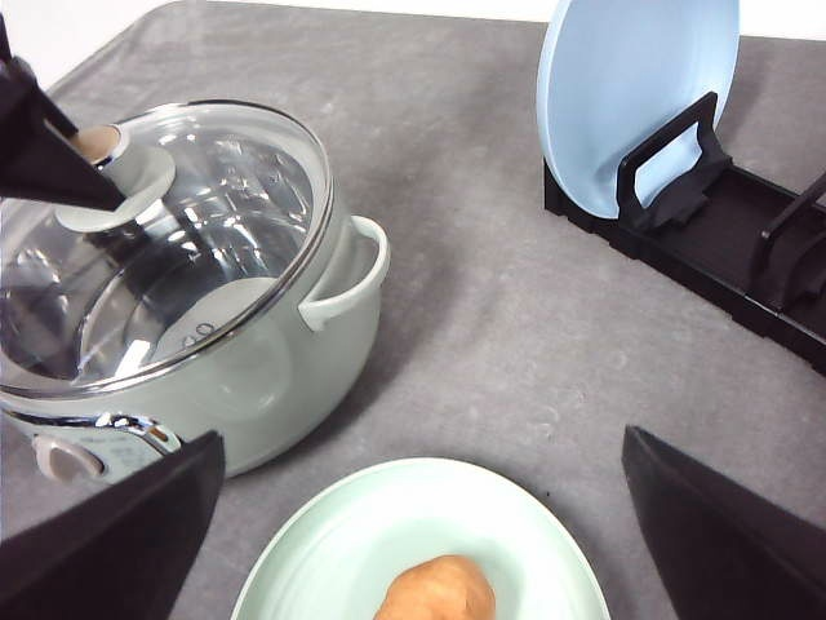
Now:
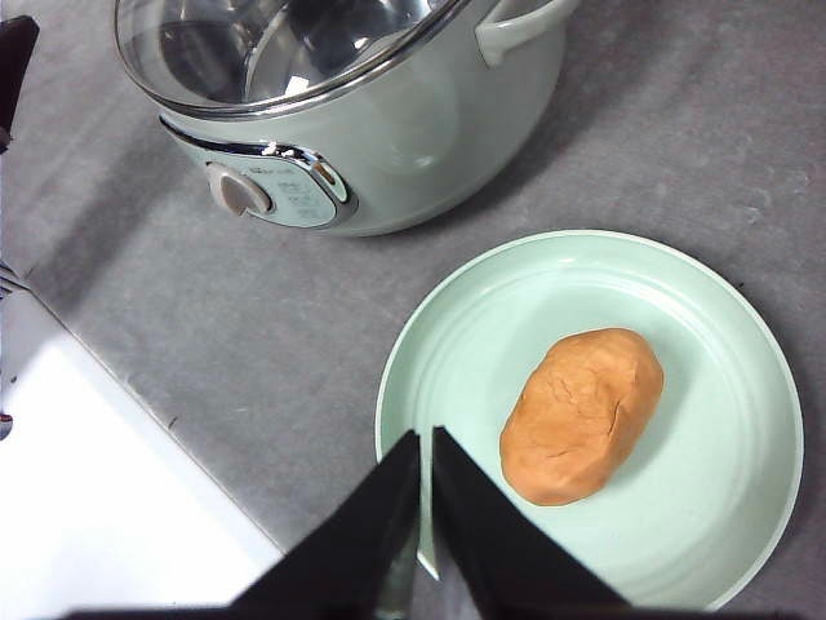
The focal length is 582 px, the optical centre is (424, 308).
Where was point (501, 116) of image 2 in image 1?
[330, 366]
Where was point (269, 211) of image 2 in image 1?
[101, 474]
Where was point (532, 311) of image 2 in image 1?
[375, 542]
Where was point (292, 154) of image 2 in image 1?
[126, 423]
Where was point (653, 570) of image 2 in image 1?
out of view
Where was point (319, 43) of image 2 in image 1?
[158, 298]
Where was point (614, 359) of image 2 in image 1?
[446, 590]
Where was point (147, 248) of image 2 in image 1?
out of view
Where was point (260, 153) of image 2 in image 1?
[92, 424]
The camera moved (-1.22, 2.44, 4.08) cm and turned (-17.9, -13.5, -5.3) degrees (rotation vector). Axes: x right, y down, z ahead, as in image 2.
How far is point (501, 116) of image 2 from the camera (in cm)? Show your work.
Same point in image 1: (330, 366)
Lens distortion: small
Without the rotation = (330, 366) rotated by (17.9, 13.5, 5.3) degrees = (472, 179)
Parallax in y = 179 - 116 = 63 px
Pixels from centre = 179 - 308 = -129 px
Depth = (focal length × move down - pixels from centre × move ahead) / parallax = (582 × 2.44 - (-129) × 4.08) / 63 = (1420.08 - (-526.32)) / 63 = 1946.4 / 63 = 30.9 cm
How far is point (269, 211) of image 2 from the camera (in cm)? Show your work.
Same point in image 1: (101, 474)
Lens distortion: small
Without the rotation = (101, 474) rotated by (17.9, 13.5, 5.3) degrees = (265, 260)
Parallax in y = 260 - 211 = 49 px
Pixels from centre = 260 - 308 = -48 px
Depth = (focal length × move down - pixels from centre × move ahead) / parallax = (582 × 2.44 - (-48) × 4.08) / 49 = (1420.08 - (-195.84)) / 49 = 1615.92 / 49 = 33.0 cm
